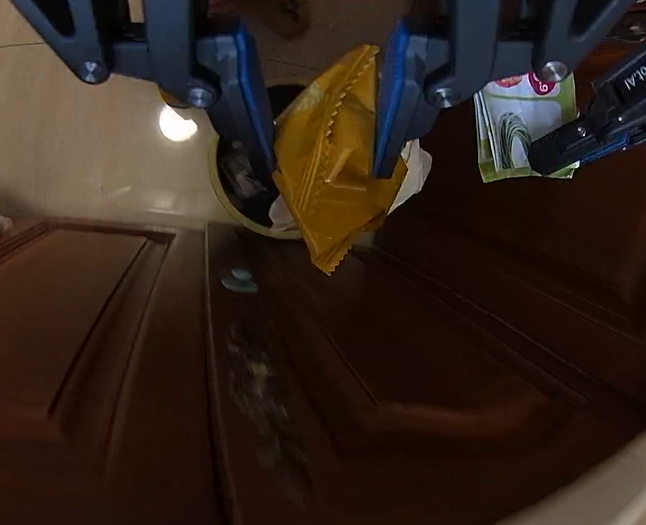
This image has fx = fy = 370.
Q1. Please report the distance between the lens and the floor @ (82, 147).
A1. about 61.0 centimeters

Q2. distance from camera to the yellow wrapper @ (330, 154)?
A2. about 11.0 centimeters

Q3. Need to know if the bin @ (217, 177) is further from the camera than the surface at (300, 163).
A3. yes

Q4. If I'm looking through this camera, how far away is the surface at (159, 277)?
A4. about 39.8 centimeters

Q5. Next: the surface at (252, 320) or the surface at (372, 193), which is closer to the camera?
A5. the surface at (372, 193)

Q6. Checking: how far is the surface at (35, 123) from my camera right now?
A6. about 55.9 centimeters

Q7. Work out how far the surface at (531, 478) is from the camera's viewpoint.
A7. about 14.9 centimeters

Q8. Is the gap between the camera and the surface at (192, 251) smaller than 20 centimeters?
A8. no

